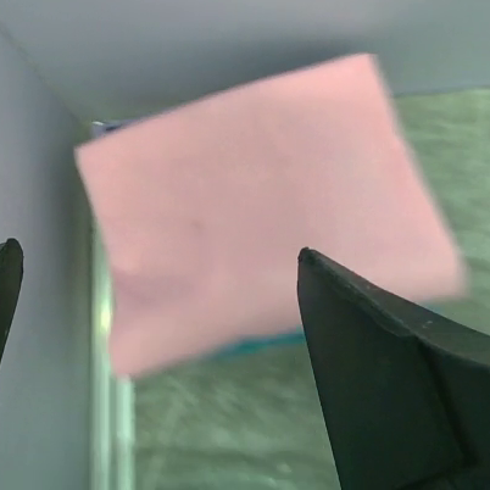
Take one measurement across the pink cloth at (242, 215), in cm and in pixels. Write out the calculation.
Actual size ≈ 23.9 cm
Endpoints: (107, 250), (418, 172)
Apparent size = √((418 − 107)² + (250 − 172)²) = 321 px
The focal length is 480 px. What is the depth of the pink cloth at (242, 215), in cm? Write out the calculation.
Distance from the camera = focal length × actual size ÷ apparent size = 480 × 23.9 ÷ 321 = 35.7 cm
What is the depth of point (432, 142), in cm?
44.0
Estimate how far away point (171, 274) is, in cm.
35.3
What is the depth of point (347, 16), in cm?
35.4
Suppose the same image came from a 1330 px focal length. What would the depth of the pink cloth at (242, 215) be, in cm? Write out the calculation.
Distance from the camera = focal length × actual size ÷ apparent size = 1330 × 23.9 ÷ 321 = 99.0 cm
